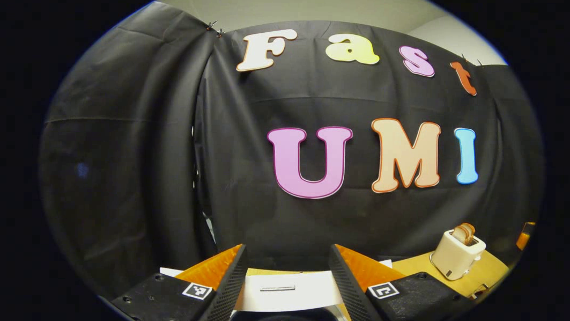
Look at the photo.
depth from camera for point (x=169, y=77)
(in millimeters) 446 mm
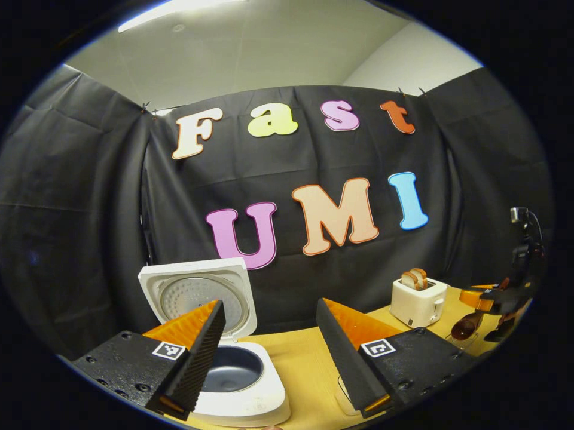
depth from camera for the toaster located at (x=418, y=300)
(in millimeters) 399 mm
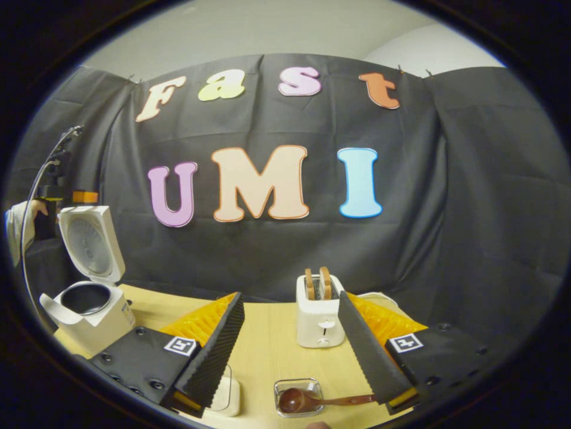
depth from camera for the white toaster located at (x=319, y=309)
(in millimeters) 370 mm
